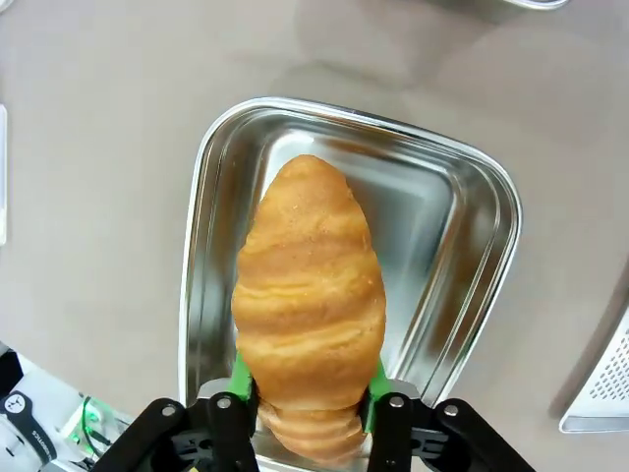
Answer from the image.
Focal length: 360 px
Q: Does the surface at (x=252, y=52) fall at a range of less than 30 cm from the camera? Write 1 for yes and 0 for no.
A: 1
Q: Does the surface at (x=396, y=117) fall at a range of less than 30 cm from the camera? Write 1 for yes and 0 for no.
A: 1
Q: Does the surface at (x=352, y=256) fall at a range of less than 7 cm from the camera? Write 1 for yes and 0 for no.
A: 0
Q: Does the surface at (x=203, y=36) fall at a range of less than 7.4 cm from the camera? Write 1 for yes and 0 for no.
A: 0
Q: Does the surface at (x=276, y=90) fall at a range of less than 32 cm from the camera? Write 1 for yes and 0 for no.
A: 1
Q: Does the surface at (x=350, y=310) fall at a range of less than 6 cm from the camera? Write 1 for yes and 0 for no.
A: 0
